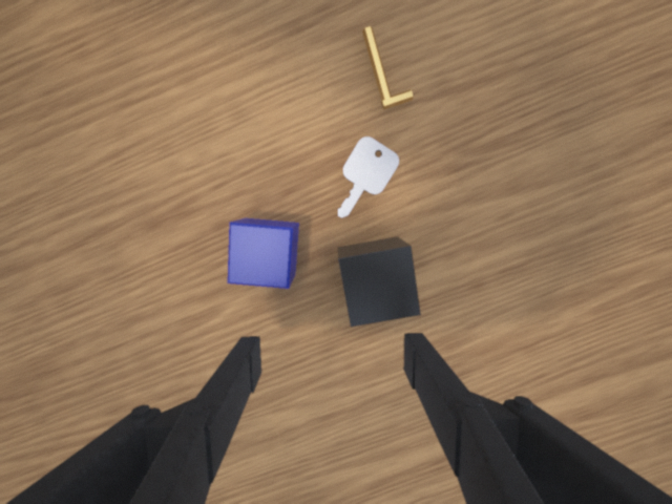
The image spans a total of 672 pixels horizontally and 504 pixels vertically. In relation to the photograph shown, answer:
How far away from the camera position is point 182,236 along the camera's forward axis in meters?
0.185

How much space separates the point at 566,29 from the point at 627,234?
4.54 inches

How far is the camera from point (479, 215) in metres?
0.184

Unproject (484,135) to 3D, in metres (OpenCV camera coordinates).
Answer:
(0.080, -0.062, 0.176)

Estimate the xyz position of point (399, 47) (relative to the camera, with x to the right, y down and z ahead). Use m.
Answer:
(0.033, -0.105, 0.168)

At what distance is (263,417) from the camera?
0.205 meters

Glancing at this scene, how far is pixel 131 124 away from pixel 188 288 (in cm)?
9.3

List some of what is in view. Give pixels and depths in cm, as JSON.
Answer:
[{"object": "hex key", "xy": [380, 74], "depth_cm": 16.6}, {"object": "block", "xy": [379, 280], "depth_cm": 15.4}]

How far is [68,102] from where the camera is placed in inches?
6.79

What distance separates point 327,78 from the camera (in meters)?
0.171

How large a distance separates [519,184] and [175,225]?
192 mm

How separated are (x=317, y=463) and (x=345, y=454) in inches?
0.77

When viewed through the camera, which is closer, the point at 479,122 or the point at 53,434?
the point at 479,122

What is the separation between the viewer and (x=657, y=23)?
6.57 inches

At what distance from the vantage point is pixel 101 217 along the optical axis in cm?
18.3

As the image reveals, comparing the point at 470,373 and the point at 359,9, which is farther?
the point at 470,373

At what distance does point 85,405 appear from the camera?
203 mm
